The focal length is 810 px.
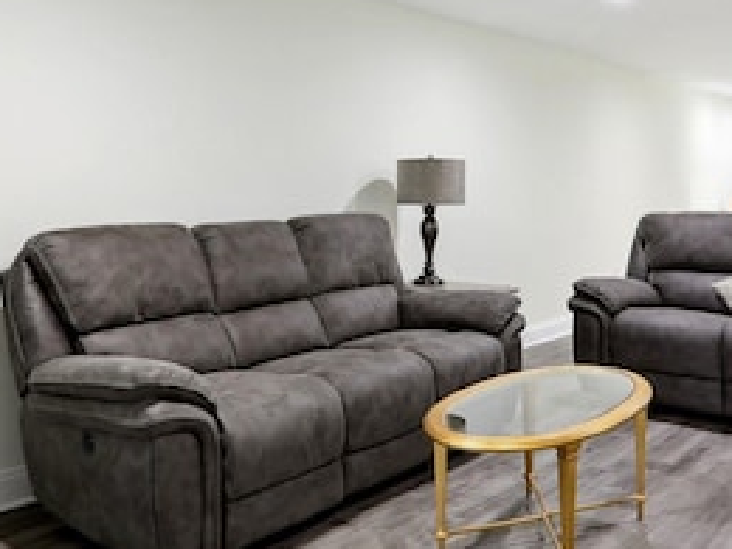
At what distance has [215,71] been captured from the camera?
153 inches

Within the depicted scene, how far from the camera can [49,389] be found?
279 cm

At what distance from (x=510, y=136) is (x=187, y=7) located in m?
2.92

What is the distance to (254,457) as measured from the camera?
270cm

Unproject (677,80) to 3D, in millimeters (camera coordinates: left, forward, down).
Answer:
(-3225, 8272, -2042)

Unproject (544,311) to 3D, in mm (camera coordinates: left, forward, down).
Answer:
(-1396, 6422, 255)

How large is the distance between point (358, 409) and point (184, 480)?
0.78 meters

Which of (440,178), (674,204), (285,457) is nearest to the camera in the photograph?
(285,457)

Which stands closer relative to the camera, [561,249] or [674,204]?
[561,249]

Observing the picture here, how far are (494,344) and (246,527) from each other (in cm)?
160

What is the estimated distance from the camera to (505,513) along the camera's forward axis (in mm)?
3122

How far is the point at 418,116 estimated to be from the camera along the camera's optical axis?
16.7ft

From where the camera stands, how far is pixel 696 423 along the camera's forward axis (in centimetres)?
424

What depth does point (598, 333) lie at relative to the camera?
14.8 ft

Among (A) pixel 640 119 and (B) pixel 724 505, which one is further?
(A) pixel 640 119

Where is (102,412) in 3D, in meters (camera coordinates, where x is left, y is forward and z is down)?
(0.84, 2.62, 0.42)

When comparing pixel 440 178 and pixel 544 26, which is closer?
pixel 440 178

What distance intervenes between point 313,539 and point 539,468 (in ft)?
3.69

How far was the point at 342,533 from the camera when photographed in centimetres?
300

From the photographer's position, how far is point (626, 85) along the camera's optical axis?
295 inches

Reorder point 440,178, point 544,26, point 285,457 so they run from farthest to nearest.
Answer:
point 544,26, point 440,178, point 285,457

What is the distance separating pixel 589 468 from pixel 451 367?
2.34ft

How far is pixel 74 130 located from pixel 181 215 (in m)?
0.66
